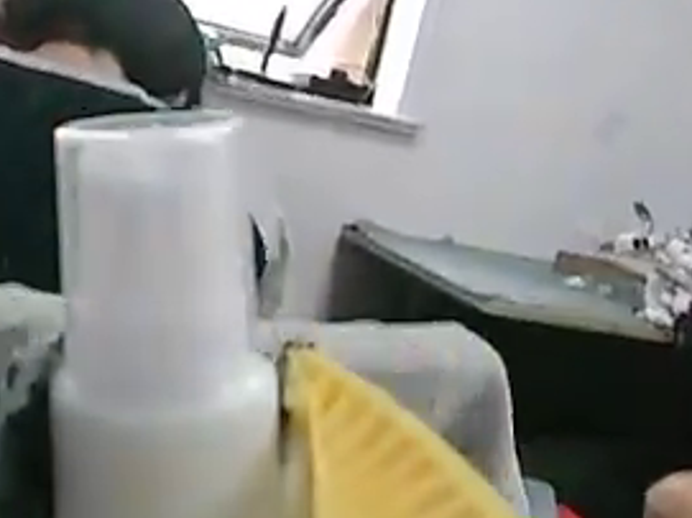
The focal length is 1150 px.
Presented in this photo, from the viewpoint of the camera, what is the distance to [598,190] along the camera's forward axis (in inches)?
99.68

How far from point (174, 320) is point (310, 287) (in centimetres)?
221.4

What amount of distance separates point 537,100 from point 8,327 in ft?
6.660

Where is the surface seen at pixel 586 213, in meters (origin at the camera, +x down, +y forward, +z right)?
(-0.101, 2.529, 0.502)

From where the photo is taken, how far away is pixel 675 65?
2539mm

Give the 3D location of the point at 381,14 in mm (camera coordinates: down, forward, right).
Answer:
(-481, 2259, 73)

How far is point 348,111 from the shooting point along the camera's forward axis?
2260 mm

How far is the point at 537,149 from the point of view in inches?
96.73

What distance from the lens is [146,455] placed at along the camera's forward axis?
0.110m

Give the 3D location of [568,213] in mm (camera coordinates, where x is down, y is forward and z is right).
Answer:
(-101, 2514, 463)

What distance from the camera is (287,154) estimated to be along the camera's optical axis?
2236mm

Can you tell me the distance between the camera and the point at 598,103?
248.9 centimetres

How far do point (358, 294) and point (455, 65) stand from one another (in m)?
0.502

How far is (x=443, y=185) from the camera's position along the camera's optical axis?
239.0 cm

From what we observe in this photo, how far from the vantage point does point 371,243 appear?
2257mm
